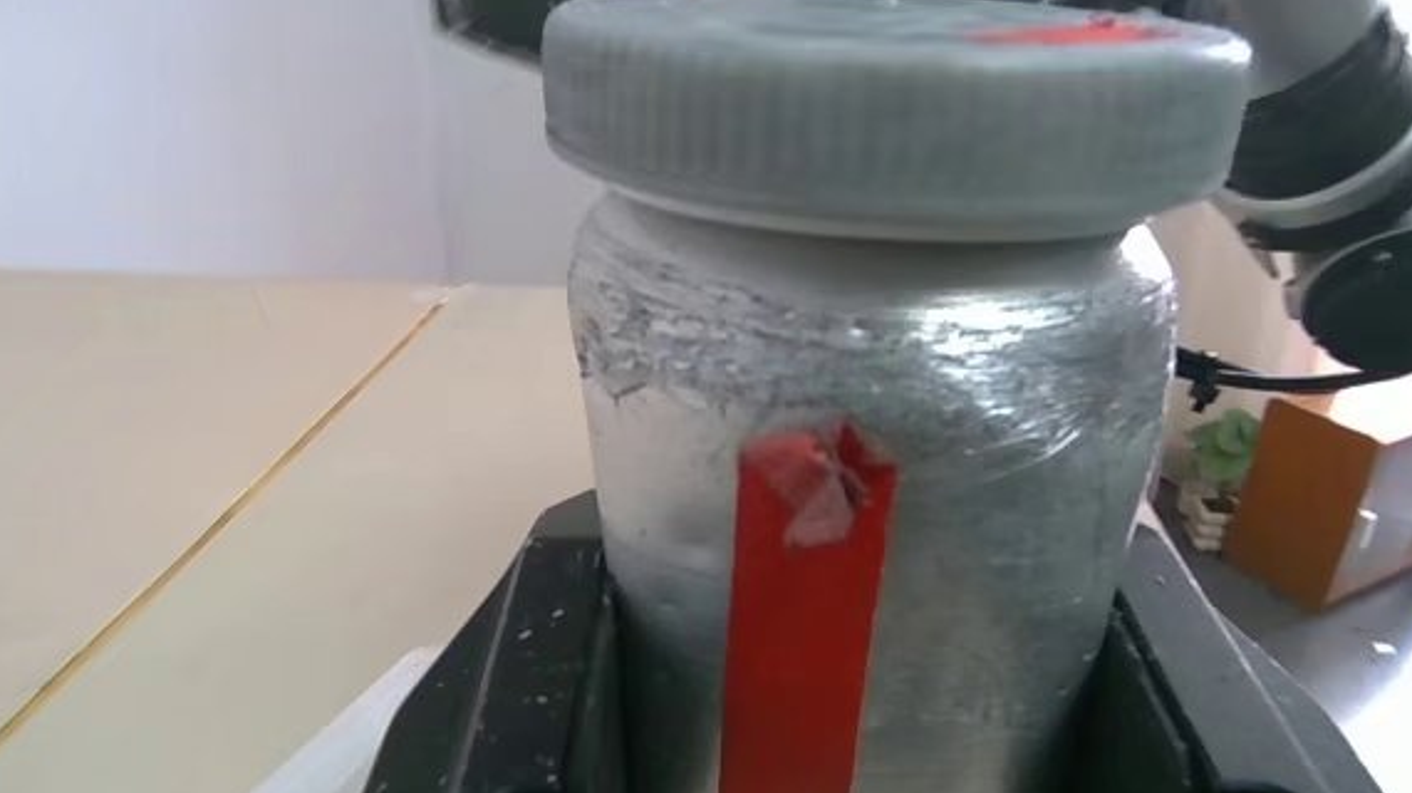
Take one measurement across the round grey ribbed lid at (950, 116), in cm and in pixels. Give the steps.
True span ~ 4.4 cm
Opposite edges: (545, 97), (1236, 131)
Apparent span = sqrt((1236 - 545)**2 + (131 - 97)**2) = 692 px
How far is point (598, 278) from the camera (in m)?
0.066
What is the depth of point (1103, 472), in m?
0.064
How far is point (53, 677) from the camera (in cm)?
31.7
